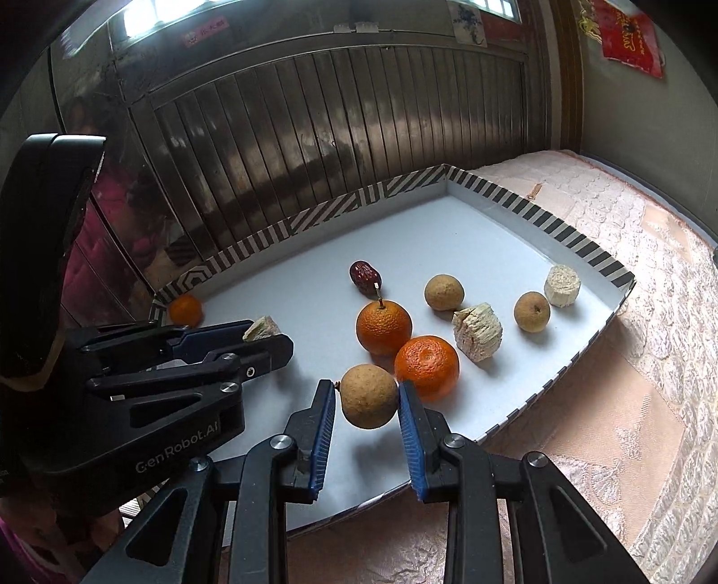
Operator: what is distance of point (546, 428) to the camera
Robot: about 11.3 centimetres
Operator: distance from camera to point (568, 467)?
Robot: about 9.5 centimetres
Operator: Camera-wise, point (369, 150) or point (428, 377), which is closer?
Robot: point (428, 377)
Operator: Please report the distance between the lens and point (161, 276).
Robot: about 25.5 centimetres
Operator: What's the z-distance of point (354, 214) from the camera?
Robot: about 25.4 centimetres
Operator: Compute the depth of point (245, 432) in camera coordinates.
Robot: about 14.6 centimetres
